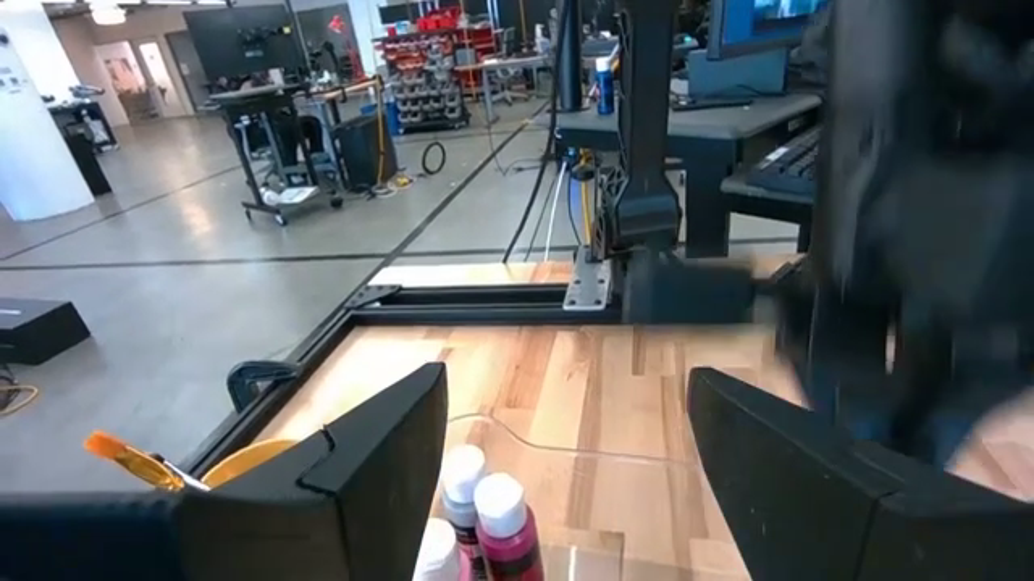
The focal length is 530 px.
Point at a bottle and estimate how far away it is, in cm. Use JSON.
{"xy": [508, 535], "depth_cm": 27.8}
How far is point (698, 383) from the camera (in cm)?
10.2
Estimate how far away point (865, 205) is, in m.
0.161
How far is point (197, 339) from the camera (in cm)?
258.6
